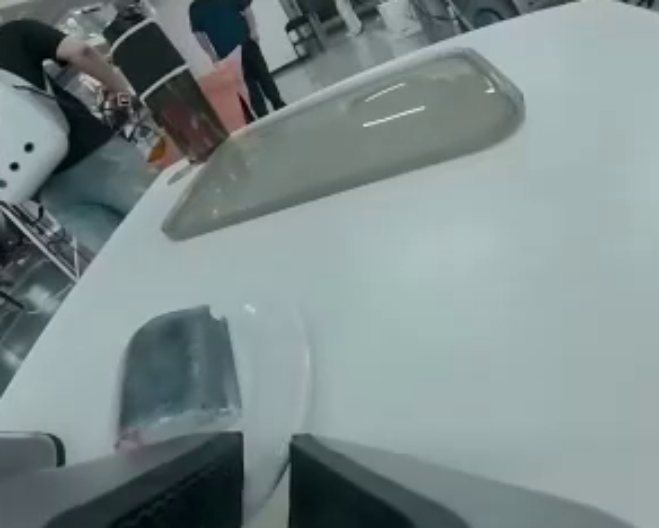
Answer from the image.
1. Can you tell how far the spot at pixel [513, 353] is from the camera? Roughly is fine.
0.13 meters
2. How much distance separates the camera from the spot at pixel [475, 186]? Roughly is fine.
0.20 meters
3. Is the spot at pixel [290, 150] at a shallower depth than the spot at pixel [71, 348]?
no
4. What's nearer the camera in this picture, the spot at pixel [468, 64] or the spot at pixel [542, 486]?
the spot at pixel [542, 486]
